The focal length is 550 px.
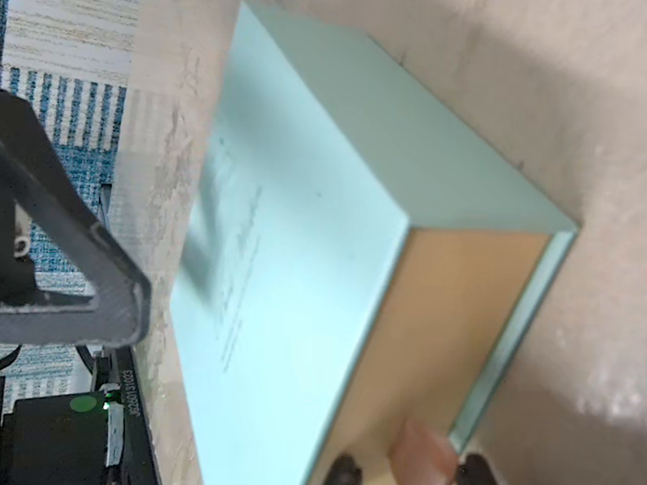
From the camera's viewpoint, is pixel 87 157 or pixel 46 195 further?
pixel 87 157

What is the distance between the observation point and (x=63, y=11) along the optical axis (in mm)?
575

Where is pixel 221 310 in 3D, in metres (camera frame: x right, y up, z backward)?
(-0.023, -0.014, -0.139)

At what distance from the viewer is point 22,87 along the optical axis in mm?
595

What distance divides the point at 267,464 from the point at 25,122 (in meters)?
0.114

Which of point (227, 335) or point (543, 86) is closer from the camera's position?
point (543, 86)

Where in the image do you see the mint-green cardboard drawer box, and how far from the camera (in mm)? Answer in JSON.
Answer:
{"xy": [312, 208], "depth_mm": 99}

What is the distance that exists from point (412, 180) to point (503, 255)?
1.8 centimetres

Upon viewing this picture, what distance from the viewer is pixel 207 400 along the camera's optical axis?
143mm

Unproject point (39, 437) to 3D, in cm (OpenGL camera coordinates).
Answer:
(-16.9, -10.8, -38.5)

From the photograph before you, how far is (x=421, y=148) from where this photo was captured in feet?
0.316

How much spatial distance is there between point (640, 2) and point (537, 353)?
5.9cm

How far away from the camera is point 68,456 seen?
387 mm

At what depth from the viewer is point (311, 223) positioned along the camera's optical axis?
0.099 metres

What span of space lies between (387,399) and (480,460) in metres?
0.018

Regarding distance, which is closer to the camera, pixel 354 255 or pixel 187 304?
pixel 354 255

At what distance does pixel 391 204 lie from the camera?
78mm

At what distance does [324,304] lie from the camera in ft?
0.309
